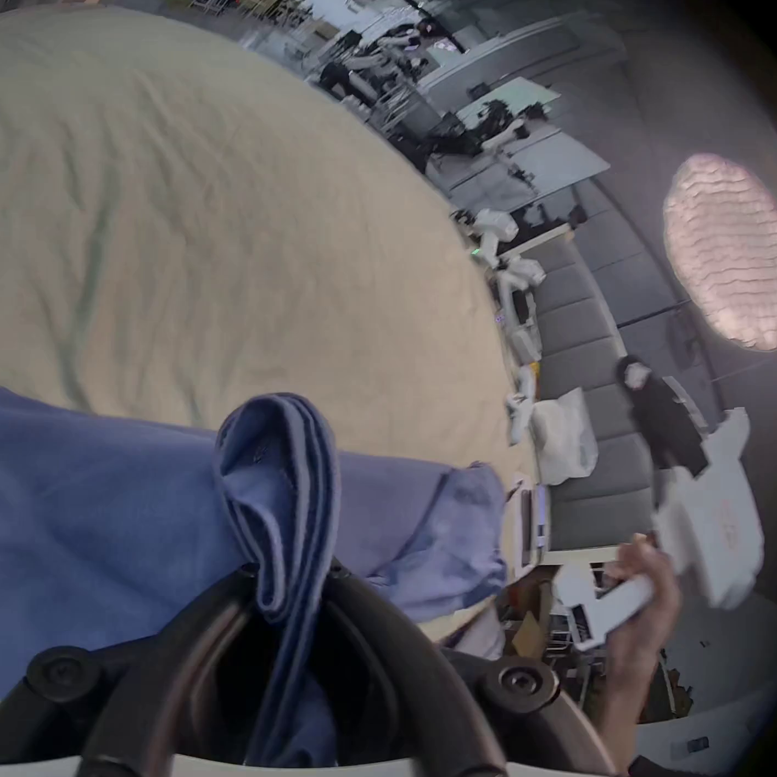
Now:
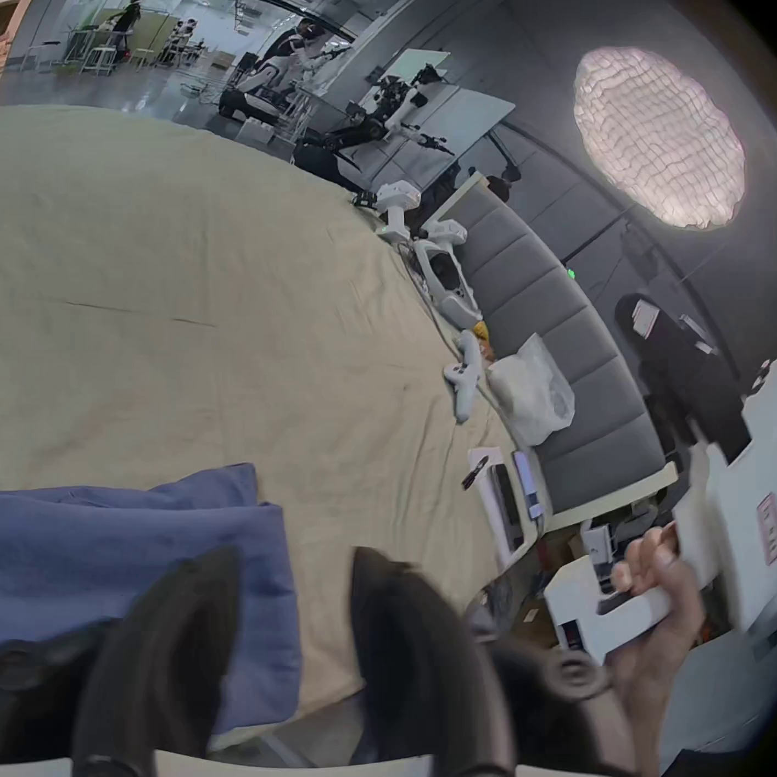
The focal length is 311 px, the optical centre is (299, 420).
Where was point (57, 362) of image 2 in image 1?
[258, 282]
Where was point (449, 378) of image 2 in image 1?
[509, 404]
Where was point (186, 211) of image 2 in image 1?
[346, 180]
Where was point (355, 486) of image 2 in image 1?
hidden
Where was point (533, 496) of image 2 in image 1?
[541, 528]
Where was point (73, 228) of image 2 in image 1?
[255, 153]
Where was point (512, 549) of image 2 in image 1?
[522, 565]
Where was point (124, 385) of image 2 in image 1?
[318, 329]
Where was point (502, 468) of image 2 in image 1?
[529, 495]
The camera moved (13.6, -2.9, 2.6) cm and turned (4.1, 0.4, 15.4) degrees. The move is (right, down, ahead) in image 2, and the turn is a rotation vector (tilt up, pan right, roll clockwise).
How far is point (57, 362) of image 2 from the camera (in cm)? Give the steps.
Same point in image 1: (258, 282)
Lens distortion: too large to triangulate
Depth by eye ~ 19.7 cm
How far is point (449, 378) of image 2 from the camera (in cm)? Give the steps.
Same point in image 1: (509, 404)
Lens distortion: too large to triangulate
Depth by eye ~ 54.2 cm
